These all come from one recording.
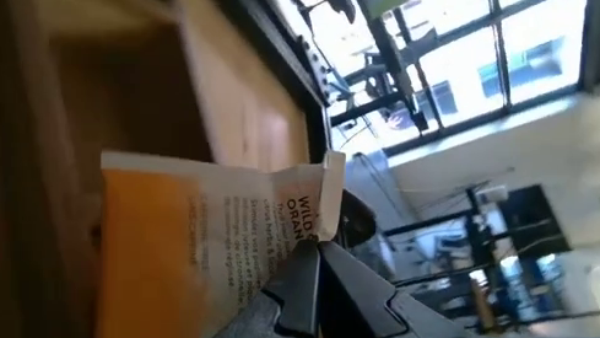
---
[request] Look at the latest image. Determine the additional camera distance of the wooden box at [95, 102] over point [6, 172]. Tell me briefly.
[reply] Close to 0.058 metres.
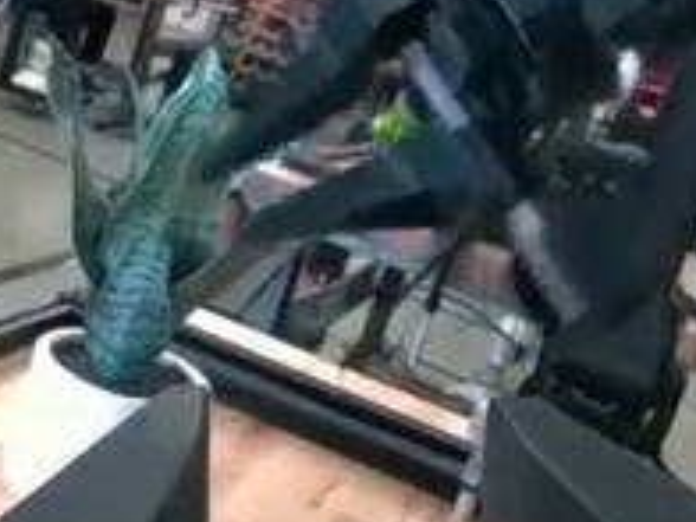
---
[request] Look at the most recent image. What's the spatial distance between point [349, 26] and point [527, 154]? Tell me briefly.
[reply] My estimate is 0.068 metres.
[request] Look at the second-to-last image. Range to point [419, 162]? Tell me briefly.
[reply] It's 4.784 metres away.
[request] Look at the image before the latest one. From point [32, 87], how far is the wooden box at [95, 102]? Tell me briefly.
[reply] About 0.062 metres.
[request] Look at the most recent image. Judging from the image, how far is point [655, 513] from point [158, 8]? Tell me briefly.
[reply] Around 5.184 metres.
